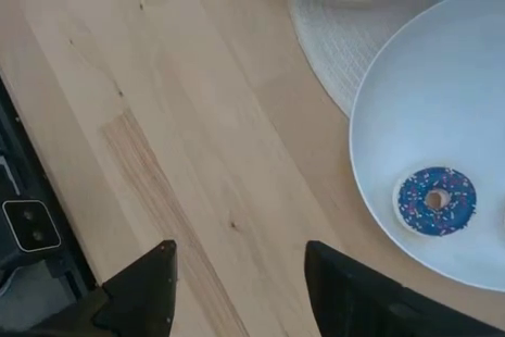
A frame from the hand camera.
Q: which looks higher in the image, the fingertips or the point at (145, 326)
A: the fingertips
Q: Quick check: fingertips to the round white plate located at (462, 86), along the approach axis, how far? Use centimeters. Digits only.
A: 15.9
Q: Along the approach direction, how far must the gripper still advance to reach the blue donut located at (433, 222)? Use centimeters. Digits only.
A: 11.1
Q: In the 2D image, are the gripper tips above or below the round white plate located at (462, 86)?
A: below
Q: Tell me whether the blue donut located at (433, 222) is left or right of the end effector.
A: right
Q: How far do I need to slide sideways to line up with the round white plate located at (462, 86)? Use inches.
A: right 6.4
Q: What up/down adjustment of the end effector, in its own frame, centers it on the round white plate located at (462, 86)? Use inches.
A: up 1.6
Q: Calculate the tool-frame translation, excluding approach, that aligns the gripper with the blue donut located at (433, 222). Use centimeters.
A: right 13.2, down 4.1
